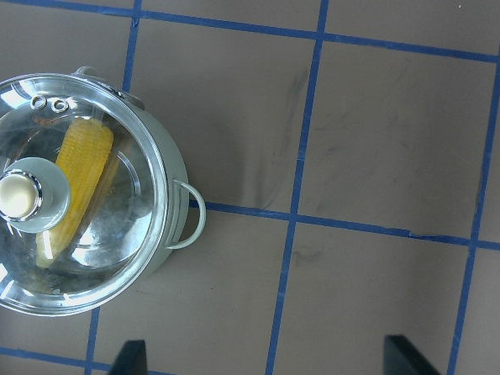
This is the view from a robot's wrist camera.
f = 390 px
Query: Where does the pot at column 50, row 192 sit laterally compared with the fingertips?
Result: 173 millimetres left, approximately.
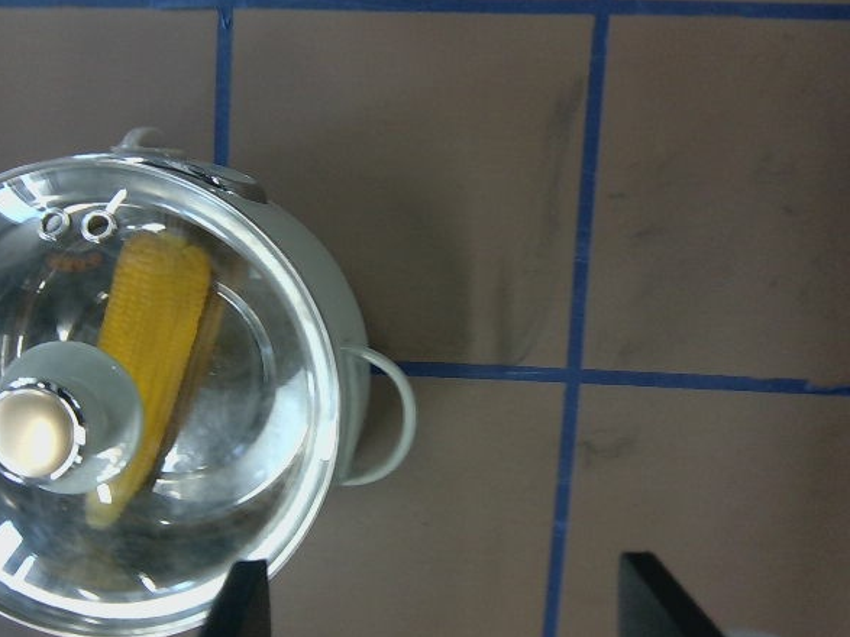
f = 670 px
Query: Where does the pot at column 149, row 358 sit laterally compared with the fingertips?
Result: 144 millimetres left, approximately.
